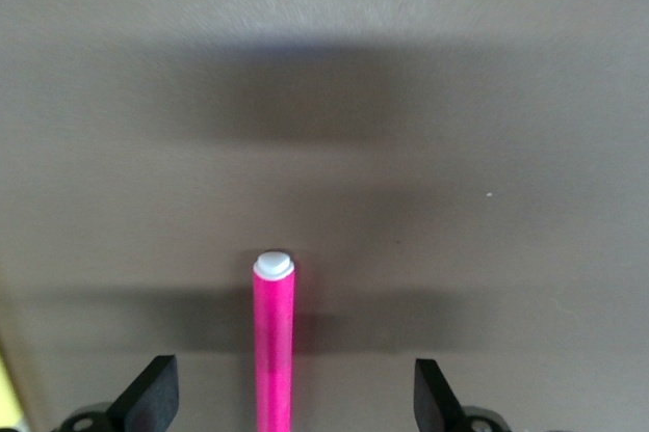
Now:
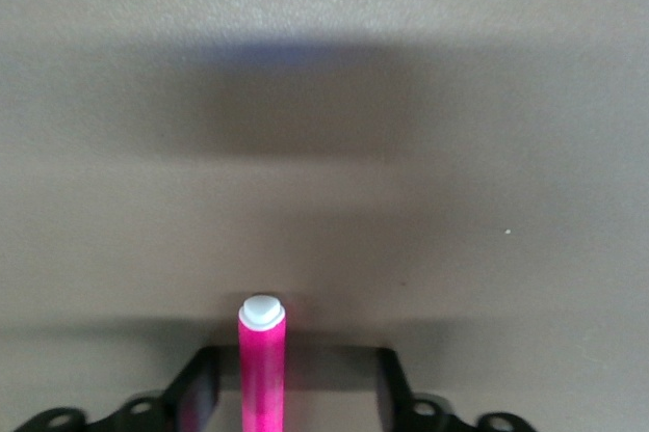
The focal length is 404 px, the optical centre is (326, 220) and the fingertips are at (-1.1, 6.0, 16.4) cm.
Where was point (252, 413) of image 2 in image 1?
[264, 370]
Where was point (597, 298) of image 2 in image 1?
[571, 259]
